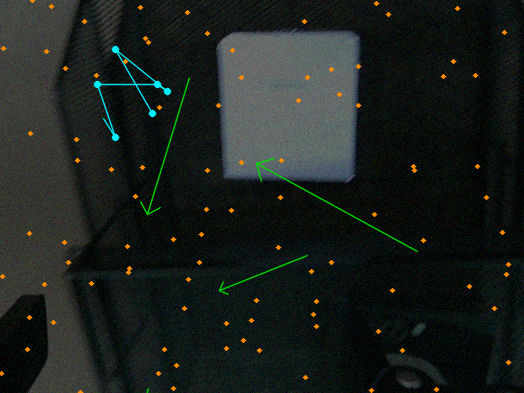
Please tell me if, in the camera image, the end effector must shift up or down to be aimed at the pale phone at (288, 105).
Up
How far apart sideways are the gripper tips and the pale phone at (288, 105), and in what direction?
47 mm to the right
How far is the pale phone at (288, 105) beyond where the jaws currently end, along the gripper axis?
108 mm
